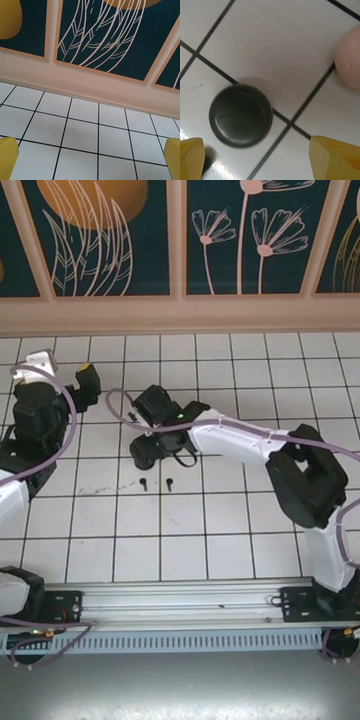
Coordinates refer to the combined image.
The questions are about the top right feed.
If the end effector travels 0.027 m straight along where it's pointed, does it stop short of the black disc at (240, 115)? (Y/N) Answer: Y.
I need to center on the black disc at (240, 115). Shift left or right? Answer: I'd say left.
